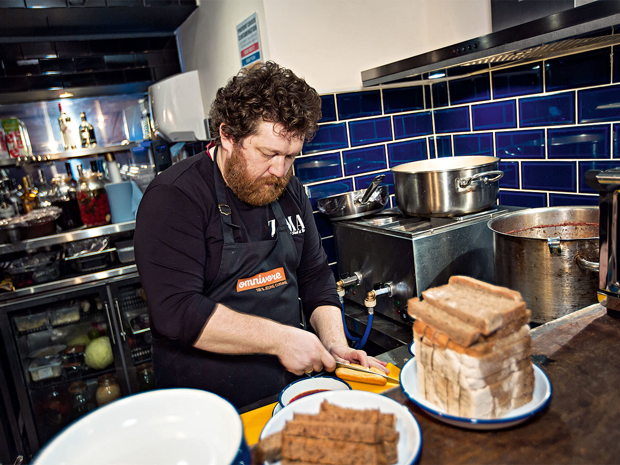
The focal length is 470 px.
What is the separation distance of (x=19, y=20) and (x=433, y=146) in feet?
7.99

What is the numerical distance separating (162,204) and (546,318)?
119 cm

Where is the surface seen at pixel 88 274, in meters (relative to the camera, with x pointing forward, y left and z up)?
(2.76, 1.32, -0.25)

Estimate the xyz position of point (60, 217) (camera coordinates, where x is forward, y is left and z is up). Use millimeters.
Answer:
(2923, 1569, 95)

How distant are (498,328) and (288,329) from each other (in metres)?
0.70

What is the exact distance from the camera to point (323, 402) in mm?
756

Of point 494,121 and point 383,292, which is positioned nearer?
point 383,292

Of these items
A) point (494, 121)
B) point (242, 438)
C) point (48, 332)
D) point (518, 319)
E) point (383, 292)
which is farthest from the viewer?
point (48, 332)

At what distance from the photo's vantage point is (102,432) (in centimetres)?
72

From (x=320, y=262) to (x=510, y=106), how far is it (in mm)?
1210

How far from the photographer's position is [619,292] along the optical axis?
111cm

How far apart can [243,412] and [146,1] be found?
2.39m

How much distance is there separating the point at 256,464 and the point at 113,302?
7.84ft

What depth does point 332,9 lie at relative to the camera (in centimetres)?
211

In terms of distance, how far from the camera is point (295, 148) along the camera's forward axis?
138cm

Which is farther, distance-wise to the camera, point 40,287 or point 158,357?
point 40,287

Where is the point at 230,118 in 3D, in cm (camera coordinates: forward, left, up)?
(133, 22, 32)

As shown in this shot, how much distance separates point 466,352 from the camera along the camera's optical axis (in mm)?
704

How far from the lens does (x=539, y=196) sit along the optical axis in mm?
2146

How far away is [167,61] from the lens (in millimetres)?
3323

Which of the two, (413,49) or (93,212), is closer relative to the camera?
(413,49)

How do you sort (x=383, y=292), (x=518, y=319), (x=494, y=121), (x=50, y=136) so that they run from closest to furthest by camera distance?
(x=518, y=319)
(x=383, y=292)
(x=494, y=121)
(x=50, y=136)

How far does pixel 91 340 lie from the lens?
9.65 ft
